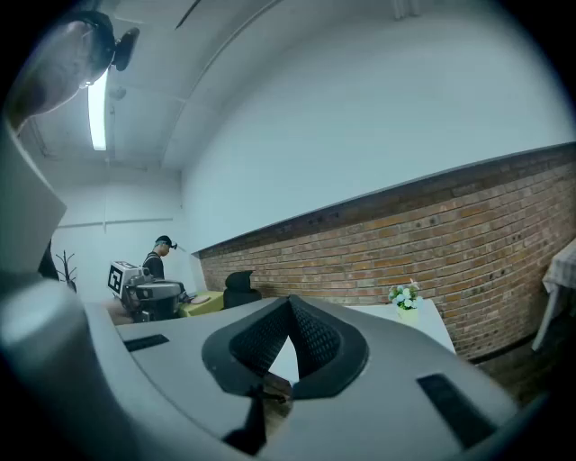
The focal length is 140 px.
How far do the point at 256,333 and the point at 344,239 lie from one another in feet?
2.816

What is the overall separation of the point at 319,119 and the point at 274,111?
456 millimetres

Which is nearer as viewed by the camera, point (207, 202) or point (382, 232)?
point (382, 232)

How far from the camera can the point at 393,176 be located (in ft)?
1.763

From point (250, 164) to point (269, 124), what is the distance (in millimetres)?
367

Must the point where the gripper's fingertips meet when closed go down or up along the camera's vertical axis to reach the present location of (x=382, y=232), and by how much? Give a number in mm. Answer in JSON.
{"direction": "up", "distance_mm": 37}

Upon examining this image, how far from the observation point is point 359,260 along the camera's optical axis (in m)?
0.789

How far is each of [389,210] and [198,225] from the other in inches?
89.13

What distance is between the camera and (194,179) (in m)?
1.872

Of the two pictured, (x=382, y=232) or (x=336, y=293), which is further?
(x=336, y=293)

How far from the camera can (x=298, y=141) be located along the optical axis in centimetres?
81.0

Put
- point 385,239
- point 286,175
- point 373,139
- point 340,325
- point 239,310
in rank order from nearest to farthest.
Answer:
point 340,325
point 239,310
point 373,139
point 385,239
point 286,175

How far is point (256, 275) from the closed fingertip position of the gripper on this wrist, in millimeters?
1342

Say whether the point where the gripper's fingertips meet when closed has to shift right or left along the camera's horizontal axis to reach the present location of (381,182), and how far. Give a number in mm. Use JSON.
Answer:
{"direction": "right", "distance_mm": 458}

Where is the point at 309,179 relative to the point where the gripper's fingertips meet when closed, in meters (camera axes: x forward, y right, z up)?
(0.688, 0.127, 0.360)

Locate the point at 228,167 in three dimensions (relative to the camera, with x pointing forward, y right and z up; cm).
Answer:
(128.1, -64.3, 66.1)

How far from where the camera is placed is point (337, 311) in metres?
0.081

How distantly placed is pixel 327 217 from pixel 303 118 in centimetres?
70.6

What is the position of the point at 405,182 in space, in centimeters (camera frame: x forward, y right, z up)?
(51.9, 56.0, 23.0)

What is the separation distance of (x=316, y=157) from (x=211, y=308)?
193.5cm

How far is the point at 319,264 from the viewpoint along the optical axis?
95.1cm

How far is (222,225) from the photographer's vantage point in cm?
138.9

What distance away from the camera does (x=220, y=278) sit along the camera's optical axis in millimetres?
1845

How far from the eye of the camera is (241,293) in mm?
1050

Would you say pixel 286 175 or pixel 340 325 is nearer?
pixel 340 325

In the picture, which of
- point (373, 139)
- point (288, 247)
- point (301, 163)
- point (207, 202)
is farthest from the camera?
point (207, 202)

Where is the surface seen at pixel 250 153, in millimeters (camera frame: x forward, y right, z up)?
(1077, -340, 671)
